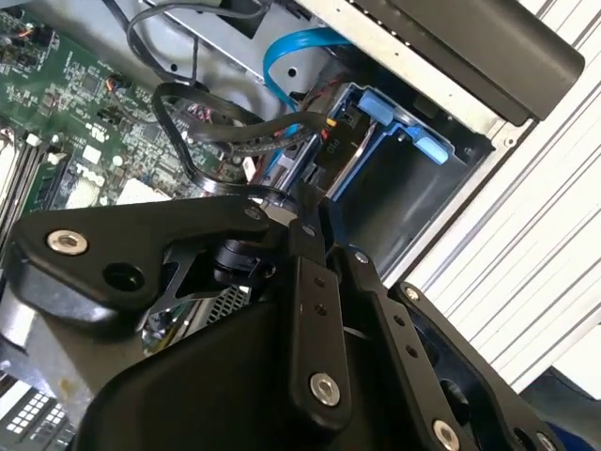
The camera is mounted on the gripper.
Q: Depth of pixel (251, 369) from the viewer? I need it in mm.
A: Approximately 72 millimeters.
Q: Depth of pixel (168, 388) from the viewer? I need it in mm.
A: Approximately 60 millimeters.
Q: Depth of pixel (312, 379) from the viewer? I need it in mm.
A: Approximately 66 millimeters.
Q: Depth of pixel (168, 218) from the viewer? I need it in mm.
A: Approximately 93 millimeters.
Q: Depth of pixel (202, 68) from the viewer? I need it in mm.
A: Approximately 302 millimeters.
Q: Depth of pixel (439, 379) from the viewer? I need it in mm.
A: Approximately 102 millimeters.
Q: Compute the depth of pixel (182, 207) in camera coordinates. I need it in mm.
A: Somewhere near 100 millimeters.
